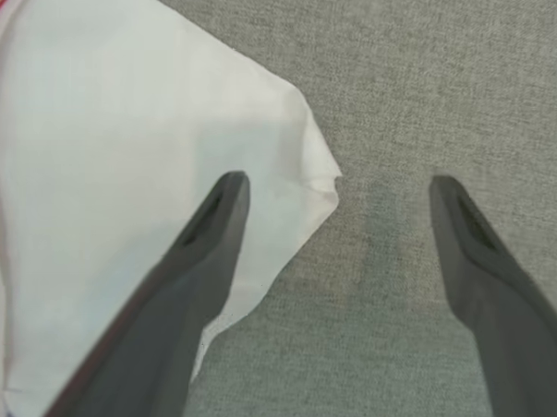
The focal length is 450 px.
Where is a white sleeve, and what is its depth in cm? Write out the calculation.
Pixel: (139, 110)
Edges: (7, 341), (213, 37)
Size in pixels = sqrt((213 - 7)^2 + (341 - 37)^2) = 367 px
Actual size: about 11.8 cm
Depth = focal length * actual size / size in pixels = 450 * 11.8 / 367 = 14.5 cm
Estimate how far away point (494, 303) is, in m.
0.074
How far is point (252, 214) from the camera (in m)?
0.149
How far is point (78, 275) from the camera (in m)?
0.143
